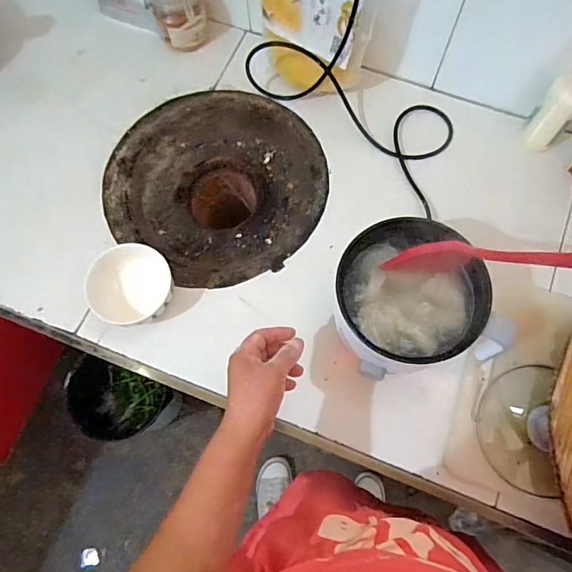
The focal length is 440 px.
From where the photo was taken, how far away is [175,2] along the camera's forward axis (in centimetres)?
72.1

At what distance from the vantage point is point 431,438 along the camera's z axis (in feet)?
1.876

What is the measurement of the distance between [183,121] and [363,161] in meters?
0.321

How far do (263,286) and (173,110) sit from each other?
36.4 cm

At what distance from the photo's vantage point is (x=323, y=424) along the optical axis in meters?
0.573

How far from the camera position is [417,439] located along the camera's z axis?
1.872ft

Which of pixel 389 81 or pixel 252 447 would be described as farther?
pixel 389 81

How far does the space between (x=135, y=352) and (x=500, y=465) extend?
1.705 ft

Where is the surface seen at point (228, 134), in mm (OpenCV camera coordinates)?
(-99, -261, 782)

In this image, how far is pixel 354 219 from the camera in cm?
67.1

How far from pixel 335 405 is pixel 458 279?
226mm

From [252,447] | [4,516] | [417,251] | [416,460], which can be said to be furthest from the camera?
[4,516]

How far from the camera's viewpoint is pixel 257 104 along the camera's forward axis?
0.766m

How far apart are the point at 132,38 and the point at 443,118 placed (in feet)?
1.944

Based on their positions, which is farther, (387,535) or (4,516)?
(4,516)

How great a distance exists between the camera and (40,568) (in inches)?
49.30

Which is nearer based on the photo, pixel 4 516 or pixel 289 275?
pixel 289 275

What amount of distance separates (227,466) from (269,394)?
0.076 meters

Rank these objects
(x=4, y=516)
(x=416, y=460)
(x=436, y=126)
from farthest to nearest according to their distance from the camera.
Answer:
(x=4, y=516) > (x=436, y=126) > (x=416, y=460)

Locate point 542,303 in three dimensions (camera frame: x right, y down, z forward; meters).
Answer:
(0.339, 0.024, 0.574)

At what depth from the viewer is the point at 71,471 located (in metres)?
1.300

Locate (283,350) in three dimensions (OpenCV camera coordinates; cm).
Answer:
(-0.2, 6.8, 45.9)

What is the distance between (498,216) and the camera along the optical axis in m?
0.768
